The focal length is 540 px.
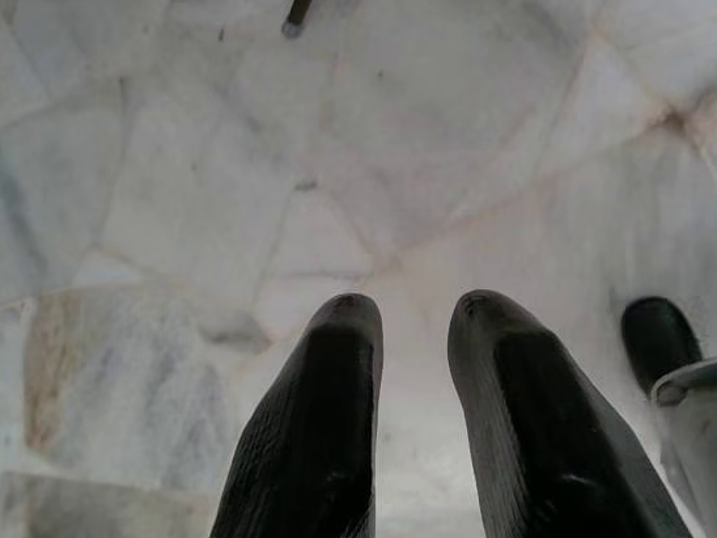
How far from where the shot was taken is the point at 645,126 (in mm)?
612

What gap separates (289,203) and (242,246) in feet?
0.325

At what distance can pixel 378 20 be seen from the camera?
2.393 feet

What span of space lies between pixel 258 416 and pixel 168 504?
863 millimetres

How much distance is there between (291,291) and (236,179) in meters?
0.192

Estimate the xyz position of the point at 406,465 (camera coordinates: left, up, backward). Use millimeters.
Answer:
(-63, -259, -702)

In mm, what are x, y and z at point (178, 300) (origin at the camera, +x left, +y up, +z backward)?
(278, -49, -841)

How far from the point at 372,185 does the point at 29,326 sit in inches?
26.16

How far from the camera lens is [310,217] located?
0.761 meters

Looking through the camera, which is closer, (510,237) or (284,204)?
(510,237)

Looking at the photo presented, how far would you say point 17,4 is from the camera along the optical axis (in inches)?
38.37

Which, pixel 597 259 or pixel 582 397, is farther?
pixel 597 259

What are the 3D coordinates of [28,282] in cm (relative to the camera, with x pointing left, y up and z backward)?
(57.4, -2.3, -95.2)

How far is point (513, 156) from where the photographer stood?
0.661 m

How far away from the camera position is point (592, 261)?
627 millimetres

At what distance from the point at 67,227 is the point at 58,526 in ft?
1.656

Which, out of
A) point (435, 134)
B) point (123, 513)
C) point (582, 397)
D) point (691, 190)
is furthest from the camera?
point (123, 513)

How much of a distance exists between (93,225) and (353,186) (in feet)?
1.532

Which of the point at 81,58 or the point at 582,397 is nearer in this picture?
the point at 582,397

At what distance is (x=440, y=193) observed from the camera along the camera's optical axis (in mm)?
692

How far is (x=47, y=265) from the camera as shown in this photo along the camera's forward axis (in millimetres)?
937

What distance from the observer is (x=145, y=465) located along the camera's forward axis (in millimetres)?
855

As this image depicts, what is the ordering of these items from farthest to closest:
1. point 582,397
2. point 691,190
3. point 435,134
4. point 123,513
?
point 123,513 > point 435,134 > point 691,190 > point 582,397
